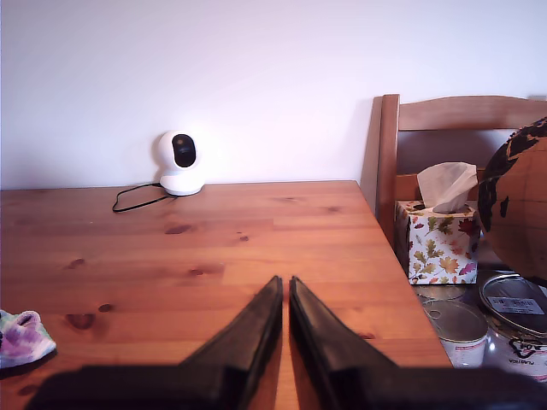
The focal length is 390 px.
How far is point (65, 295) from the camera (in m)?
0.450
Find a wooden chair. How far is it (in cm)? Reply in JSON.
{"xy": [466, 114], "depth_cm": 73.1}
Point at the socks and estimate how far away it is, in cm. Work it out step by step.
Pixel: (24, 337)
Opposite edges: (28, 311), (28, 363)
Apparent size = 363 - 311 = 52 px
True size ≈ 4.7 cm
Distance from the camera = focal length × true size / apparent size = 390 × 4.7 / 52 = 35.2 cm
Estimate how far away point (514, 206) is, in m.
0.504
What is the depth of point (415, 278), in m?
0.673
